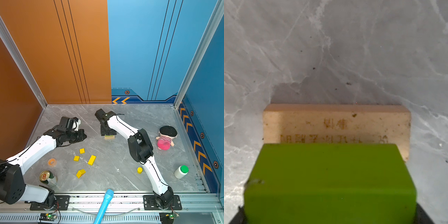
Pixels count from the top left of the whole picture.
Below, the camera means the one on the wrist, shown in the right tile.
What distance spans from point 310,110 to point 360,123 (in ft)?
0.085

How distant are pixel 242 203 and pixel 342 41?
0.108 metres

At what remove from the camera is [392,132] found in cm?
12.2

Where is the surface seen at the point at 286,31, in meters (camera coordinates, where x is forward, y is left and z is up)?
(0.120, 0.026, 0.040)

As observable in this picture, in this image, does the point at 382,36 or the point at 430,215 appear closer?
the point at 382,36

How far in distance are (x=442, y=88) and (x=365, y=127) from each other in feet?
0.164

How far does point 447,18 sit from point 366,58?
0.155 ft

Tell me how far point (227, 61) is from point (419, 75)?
0.105 meters

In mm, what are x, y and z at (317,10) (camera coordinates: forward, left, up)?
(117, 10, 50)

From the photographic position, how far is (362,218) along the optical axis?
3.47 inches

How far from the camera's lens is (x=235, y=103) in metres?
0.130

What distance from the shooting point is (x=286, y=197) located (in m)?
0.085

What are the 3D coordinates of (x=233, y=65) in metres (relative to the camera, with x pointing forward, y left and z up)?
(0.124, 0.056, 0.024)

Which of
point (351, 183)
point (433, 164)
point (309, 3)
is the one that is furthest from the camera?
point (433, 164)

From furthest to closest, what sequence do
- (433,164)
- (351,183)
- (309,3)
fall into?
1. (433,164)
2. (309,3)
3. (351,183)

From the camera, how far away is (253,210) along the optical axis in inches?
3.39

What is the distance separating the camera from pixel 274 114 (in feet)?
0.388

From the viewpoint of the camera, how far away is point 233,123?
134mm

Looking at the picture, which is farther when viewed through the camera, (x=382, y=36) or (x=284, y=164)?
(x=382, y=36)

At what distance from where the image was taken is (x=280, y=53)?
0.123 metres

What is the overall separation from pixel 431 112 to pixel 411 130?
14mm

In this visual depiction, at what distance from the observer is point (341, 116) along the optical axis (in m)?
0.119

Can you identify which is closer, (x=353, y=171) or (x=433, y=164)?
(x=353, y=171)
